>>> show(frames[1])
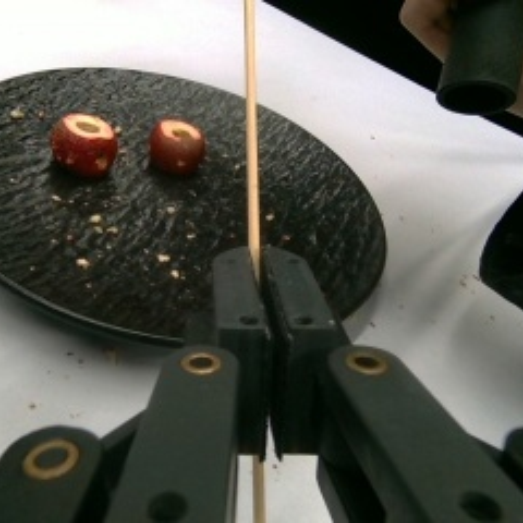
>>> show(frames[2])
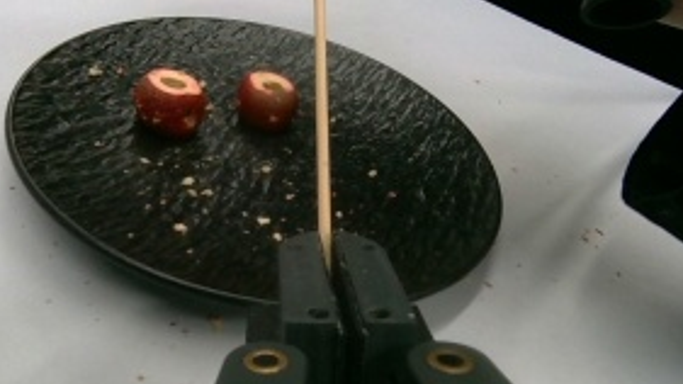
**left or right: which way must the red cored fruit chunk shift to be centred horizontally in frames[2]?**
right

